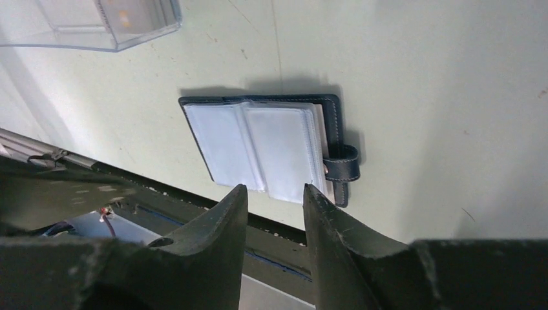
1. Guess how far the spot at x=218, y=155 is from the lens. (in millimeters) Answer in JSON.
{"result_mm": 278}
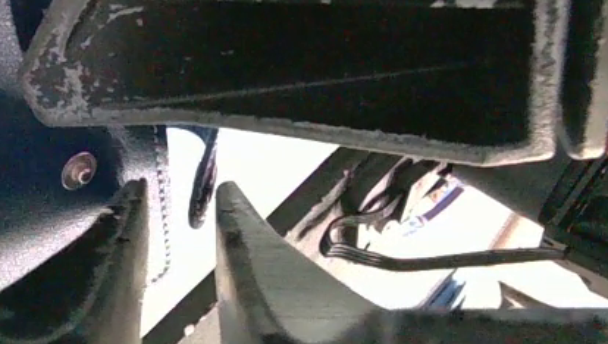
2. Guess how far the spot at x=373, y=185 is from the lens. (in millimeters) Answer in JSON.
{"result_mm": 312}
